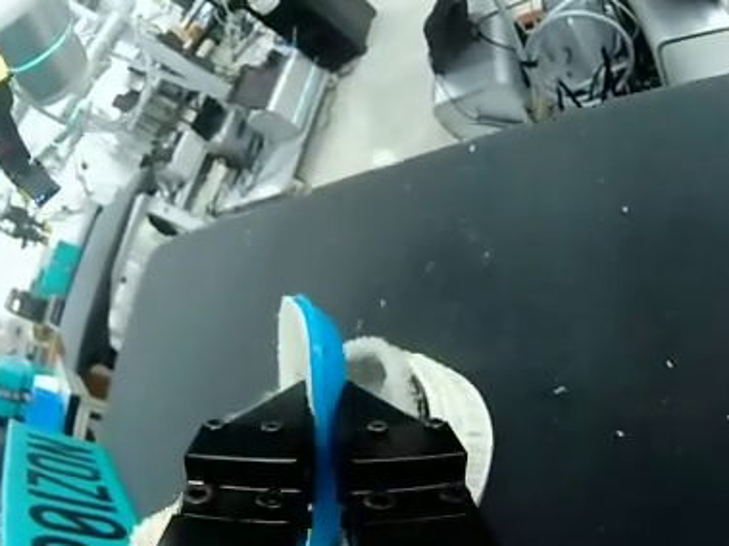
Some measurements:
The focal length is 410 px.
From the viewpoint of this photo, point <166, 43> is 169.1 cm away.
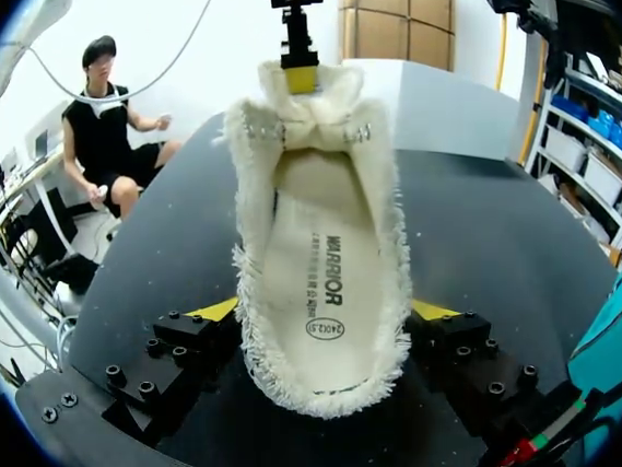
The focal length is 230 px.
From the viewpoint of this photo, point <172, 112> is 124.4 cm away.
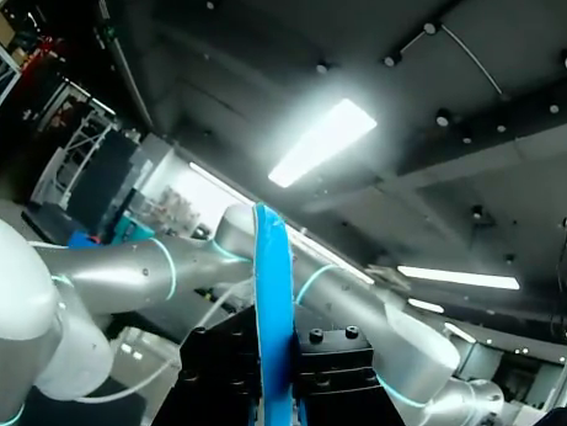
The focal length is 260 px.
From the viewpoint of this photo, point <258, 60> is 252.3 cm away.
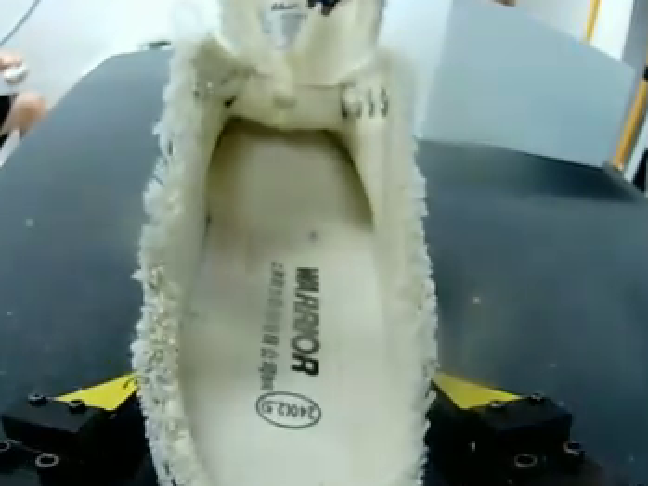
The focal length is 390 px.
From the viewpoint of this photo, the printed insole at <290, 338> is 11.8 cm away.
